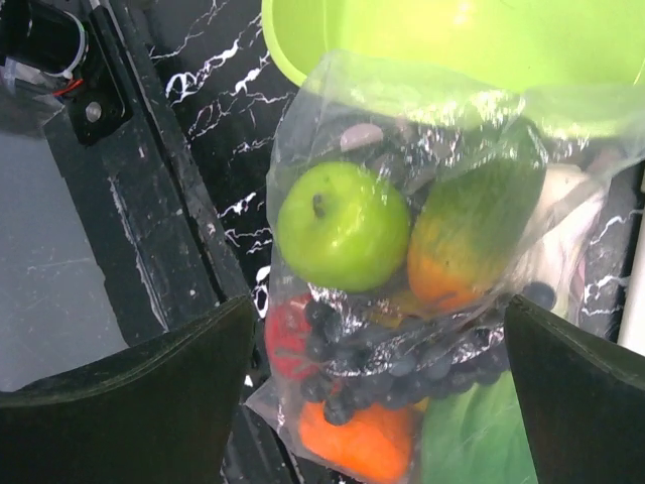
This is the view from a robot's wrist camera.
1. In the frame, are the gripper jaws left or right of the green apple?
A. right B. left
A
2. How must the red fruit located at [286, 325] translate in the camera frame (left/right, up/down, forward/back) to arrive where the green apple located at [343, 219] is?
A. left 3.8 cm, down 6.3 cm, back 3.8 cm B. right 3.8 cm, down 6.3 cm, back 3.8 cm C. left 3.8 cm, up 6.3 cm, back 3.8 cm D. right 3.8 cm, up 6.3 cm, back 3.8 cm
D
